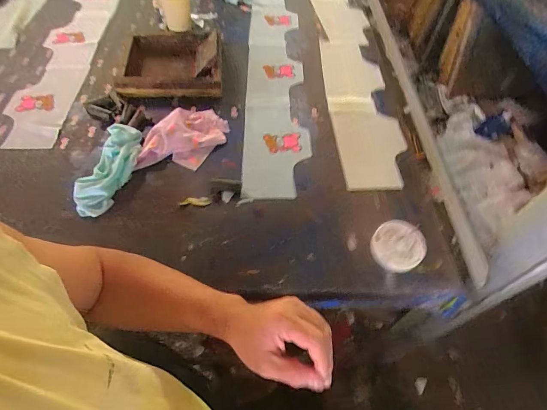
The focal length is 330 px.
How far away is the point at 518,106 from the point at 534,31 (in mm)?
574

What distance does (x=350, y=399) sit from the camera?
129.2 cm

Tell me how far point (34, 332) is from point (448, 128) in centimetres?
266.4

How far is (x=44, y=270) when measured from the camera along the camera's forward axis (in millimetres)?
318

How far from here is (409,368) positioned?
4.494ft

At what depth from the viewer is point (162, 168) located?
72.8cm

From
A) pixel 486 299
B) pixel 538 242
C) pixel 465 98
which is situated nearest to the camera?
pixel 538 242

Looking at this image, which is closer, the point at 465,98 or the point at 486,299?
the point at 486,299

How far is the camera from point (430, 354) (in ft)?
4.558

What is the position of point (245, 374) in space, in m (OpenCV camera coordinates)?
(-0.115, 0.699, 1.364)

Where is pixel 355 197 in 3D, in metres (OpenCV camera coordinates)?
(0.168, -0.015, 0.680)

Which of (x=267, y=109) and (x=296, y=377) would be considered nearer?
(x=296, y=377)

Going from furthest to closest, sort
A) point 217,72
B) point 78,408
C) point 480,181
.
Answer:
point 480,181
point 217,72
point 78,408

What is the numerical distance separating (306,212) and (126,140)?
43.0cm

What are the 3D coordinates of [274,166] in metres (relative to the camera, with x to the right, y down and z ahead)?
(0.003, -0.087, 0.751)

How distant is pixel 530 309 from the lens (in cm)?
204.0

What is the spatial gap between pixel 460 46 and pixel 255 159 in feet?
6.960

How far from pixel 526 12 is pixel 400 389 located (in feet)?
6.135

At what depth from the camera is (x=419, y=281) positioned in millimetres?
601

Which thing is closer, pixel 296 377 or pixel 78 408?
pixel 78 408

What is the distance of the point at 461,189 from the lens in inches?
71.53

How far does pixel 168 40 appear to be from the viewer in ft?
3.122

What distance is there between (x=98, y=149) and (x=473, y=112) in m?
2.372
